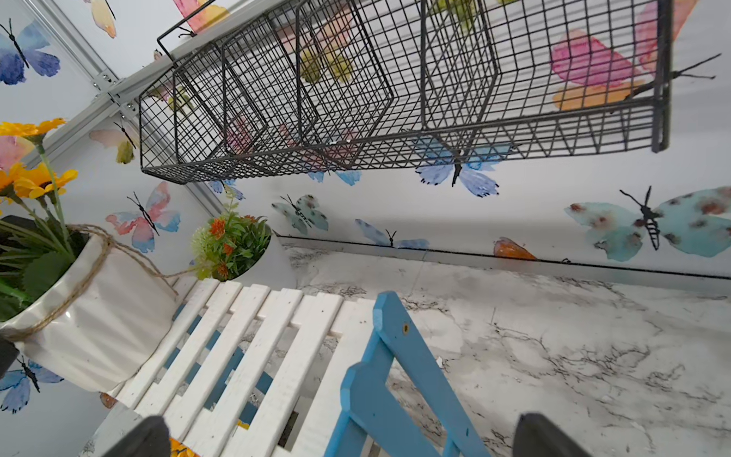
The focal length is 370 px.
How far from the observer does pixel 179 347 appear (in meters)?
0.260

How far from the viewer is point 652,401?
366 millimetres

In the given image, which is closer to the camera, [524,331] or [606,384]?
[606,384]

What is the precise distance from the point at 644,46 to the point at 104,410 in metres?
1.006

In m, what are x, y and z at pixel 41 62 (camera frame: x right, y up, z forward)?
(-0.600, 0.286, 0.622)

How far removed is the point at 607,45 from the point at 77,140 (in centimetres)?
84.2

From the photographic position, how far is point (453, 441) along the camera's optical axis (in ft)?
0.870

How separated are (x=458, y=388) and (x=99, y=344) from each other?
1.216 feet

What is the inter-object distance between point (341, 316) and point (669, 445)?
1.077 feet

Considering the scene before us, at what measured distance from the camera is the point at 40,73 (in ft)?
2.042

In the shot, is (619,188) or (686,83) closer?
(686,83)

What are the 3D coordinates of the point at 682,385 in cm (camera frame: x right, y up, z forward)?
(29.0, -13.5, 36.5)

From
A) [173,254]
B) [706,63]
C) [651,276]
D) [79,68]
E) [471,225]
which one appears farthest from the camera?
[173,254]

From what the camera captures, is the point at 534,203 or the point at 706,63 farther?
the point at 534,203

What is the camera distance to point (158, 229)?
791 millimetres

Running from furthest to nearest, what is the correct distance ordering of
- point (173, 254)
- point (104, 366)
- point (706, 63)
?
point (173, 254)
point (706, 63)
point (104, 366)

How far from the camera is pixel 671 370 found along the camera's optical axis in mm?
375

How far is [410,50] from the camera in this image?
1.261 ft

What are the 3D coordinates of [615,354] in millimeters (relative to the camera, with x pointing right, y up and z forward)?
(256, -121, 403)

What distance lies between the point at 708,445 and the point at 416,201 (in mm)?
373

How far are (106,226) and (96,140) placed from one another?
0.164 metres

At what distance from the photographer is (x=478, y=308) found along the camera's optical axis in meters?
0.501

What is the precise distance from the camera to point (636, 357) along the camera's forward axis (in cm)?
39.4
